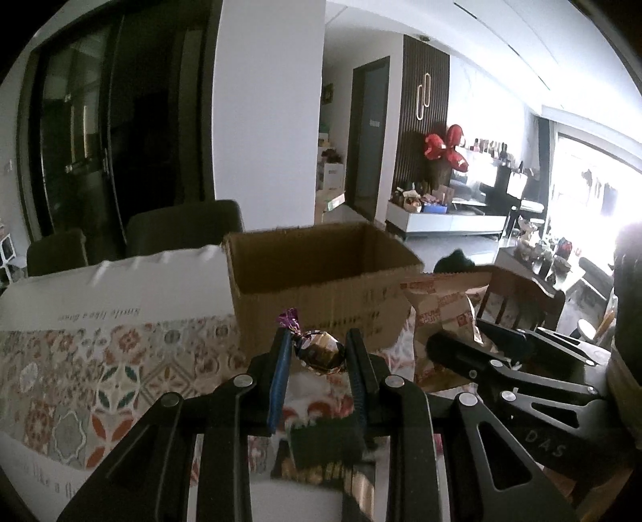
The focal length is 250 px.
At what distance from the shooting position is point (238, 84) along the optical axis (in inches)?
38.01

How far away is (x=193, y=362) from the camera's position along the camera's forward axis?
1.045 feet

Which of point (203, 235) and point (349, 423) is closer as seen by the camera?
point (349, 423)

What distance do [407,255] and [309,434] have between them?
0.26m

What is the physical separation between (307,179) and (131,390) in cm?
137.6

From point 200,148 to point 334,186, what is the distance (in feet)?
8.63

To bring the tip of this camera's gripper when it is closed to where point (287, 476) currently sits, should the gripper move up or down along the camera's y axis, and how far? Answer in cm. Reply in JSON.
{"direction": "down", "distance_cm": 17.8}

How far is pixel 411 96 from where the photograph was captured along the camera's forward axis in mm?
1920

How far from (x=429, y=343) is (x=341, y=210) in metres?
3.36

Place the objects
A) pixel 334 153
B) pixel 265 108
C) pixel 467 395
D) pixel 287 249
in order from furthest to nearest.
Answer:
pixel 334 153 → pixel 265 108 → pixel 287 249 → pixel 467 395

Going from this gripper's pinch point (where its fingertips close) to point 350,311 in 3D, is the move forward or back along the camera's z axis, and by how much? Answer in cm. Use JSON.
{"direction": "forward", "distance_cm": 15.3}

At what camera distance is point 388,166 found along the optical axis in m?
2.45

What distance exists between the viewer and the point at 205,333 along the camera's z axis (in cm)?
37.1

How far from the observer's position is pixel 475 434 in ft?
0.16

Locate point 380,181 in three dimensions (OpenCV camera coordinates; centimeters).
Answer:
(71.9, -105.1, 263.0)

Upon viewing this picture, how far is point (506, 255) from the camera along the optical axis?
1568 mm

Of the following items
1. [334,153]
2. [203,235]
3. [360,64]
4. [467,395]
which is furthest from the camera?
[334,153]

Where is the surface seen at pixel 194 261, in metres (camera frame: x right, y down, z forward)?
(-0.312, -0.029, 0.568)

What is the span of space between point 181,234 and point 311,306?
554 millimetres

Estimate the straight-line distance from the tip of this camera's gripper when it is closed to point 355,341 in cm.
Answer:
2.7

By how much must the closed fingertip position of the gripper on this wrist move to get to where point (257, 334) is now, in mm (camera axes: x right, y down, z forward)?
(-64, 30, 120)

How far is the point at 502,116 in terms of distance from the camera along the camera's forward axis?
2.27 meters

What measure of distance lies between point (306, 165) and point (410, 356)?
4.175 ft

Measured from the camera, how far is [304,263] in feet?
1.30

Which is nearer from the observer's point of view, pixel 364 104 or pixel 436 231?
pixel 436 231

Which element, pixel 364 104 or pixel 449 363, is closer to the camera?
pixel 449 363

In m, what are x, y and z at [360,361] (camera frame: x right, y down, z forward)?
(0.017, 0.035, 0.093)
